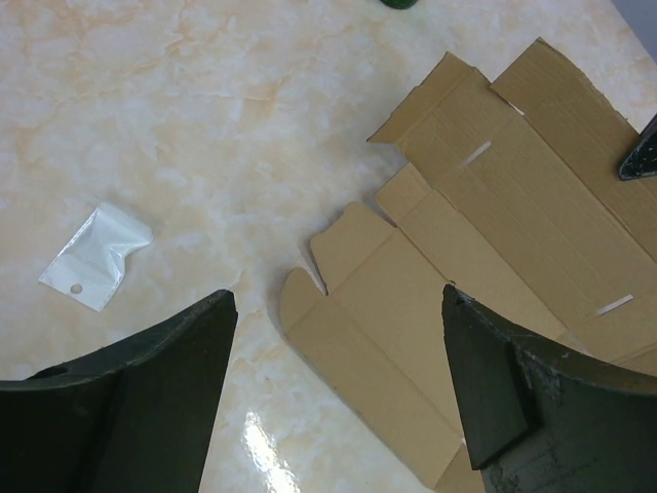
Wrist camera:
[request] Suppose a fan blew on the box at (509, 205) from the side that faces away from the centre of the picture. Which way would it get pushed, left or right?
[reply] Left
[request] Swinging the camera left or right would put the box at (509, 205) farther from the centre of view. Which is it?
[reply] Left
